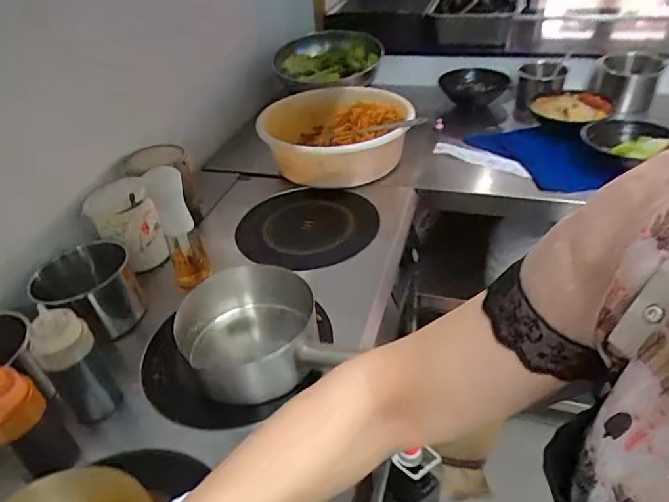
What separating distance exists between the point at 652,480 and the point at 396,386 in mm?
148

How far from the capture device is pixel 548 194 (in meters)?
1.019

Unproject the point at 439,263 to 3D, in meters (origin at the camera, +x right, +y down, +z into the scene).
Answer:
(0.261, 0.030, 1.240)

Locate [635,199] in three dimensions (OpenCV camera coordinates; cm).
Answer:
(15.8, -2.7, 26.3)

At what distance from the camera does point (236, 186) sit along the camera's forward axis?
1.089m

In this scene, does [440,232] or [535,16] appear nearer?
[440,232]

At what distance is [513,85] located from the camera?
1.338 m

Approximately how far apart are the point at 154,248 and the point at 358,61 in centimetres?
76.7

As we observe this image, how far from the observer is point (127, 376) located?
2.678ft

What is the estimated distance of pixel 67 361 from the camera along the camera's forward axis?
2.015 feet

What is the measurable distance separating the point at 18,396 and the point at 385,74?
3.671 feet

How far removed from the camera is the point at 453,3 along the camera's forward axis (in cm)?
159.8

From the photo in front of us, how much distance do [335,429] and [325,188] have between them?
2.415 feet

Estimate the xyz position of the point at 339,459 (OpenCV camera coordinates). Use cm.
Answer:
(0.3, 13.9, 33.2)

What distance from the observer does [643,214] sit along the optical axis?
0.825 feet

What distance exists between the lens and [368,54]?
4.425ft

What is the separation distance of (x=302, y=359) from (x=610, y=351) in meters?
0.448

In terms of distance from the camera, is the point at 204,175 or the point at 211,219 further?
the point at 204,175

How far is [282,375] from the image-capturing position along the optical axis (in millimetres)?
662

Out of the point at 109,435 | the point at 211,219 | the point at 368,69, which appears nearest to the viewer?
the point at 109,435

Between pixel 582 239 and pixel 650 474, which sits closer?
pixel 650 474

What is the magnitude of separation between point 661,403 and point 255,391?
51.5 cm

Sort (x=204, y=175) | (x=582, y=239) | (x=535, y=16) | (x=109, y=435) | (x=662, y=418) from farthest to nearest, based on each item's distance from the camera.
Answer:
(x=535, y=16)
(x=204, y=175)
(x=109, y=435)
(x=582, y=239)
(x=662, y=418)
